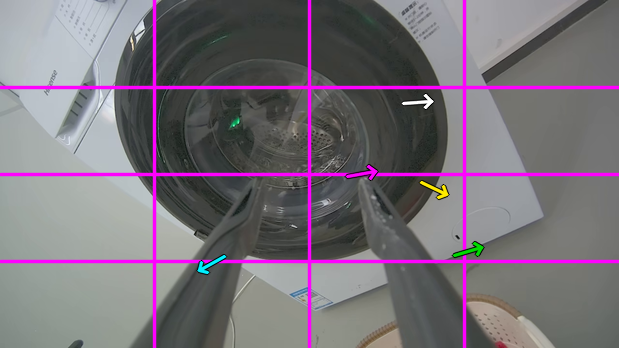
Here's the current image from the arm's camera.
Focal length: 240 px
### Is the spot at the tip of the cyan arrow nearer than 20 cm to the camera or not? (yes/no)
yes

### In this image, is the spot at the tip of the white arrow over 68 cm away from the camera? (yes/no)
no

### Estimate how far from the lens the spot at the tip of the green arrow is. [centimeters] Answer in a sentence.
Relative to the camera, the spot at the tip of the green arrow sits at a depth of 53.9 cm.

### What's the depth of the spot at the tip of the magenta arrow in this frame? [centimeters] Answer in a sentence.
The spot at the tip of the magenta arrow sits 38.7 cm from the camera.

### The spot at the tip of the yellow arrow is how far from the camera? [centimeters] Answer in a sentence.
The depth of the spot at the tip of the yellow arrow is 43.7 cm.

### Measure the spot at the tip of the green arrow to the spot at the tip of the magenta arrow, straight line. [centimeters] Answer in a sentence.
The straight-line distance between the spot at the tip of the green arrow and the spot at the tip of the magenta arrow is 37.3 cm.

